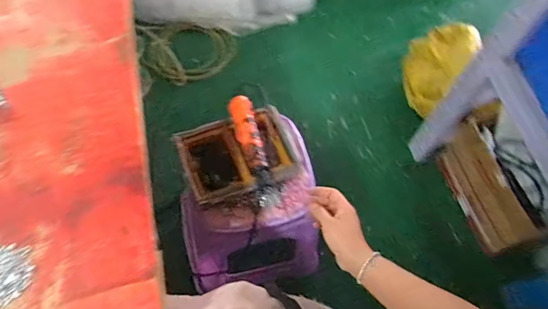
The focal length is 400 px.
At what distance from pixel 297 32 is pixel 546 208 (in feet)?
3.75

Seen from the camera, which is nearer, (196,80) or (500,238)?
(500,238)

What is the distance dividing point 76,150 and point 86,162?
0.091 feet

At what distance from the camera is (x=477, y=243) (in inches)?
55.14

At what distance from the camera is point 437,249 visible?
4.936ft

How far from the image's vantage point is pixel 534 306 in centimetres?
138.0

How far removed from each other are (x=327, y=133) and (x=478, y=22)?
1.46 m

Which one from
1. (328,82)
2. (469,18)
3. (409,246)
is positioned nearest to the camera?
(409,246)

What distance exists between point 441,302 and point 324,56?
4.608ft

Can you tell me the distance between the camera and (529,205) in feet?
4.17

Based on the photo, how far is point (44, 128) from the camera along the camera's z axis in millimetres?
616

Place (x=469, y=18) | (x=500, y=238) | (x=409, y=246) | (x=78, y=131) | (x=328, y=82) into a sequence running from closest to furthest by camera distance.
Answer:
(x=78, y=131) < (x=500, y=238) < (x=409, y=246) < (x=328, y=82) < (x=469, y=18)

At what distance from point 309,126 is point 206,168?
0.83m

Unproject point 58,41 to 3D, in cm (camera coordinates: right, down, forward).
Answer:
(-37.8, -19.9, 70.8)

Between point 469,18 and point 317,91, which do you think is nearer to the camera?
point 317,91

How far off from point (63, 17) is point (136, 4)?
1002mm

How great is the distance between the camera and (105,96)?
657 mm

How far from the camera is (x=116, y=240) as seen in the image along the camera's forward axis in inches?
21.46

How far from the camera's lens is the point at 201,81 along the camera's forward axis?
1.57m

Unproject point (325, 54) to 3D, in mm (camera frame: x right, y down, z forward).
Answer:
(223, -435, 1762)

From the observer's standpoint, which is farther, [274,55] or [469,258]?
[274,55]

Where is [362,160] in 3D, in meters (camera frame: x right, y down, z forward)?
(0.347, 0.023, 1.577)

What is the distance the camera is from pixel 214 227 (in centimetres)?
89.4
